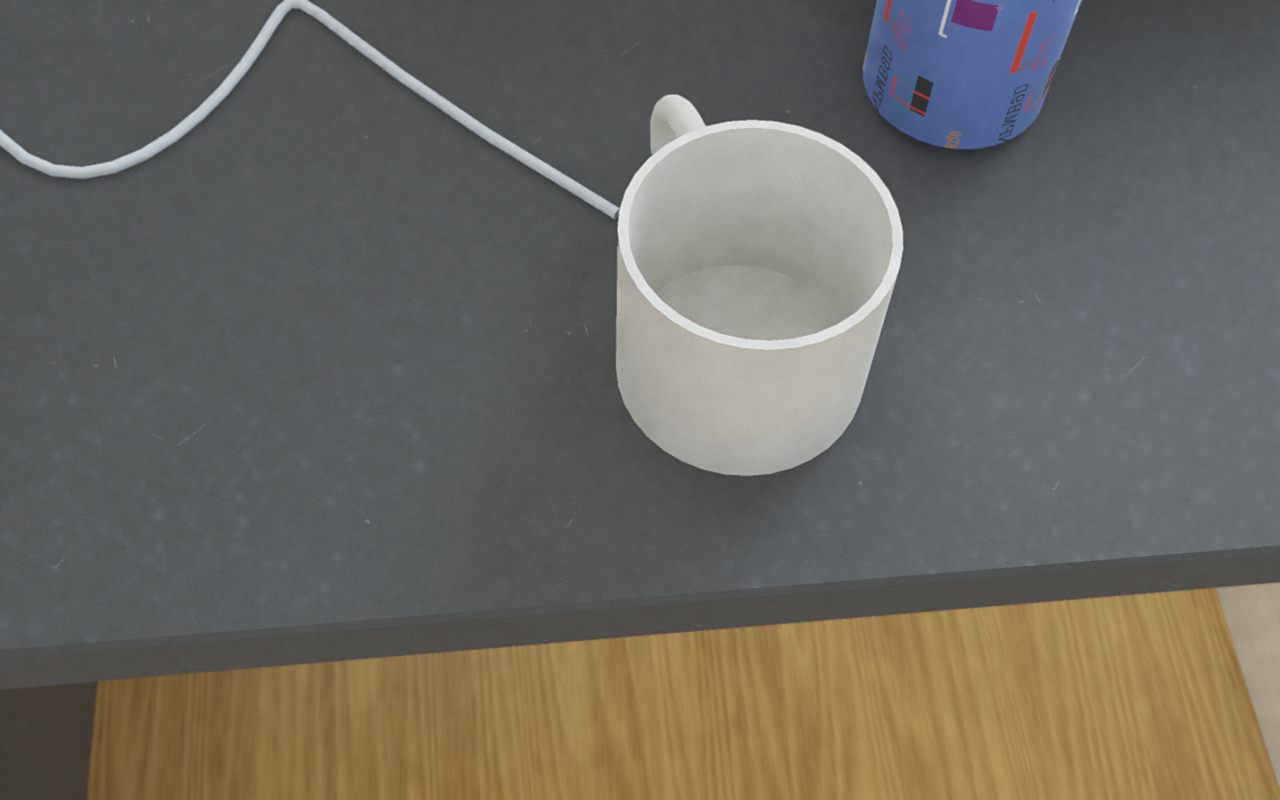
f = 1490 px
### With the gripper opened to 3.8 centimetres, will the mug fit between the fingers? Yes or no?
No

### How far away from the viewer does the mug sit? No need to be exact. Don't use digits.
Fifty-three centimetres

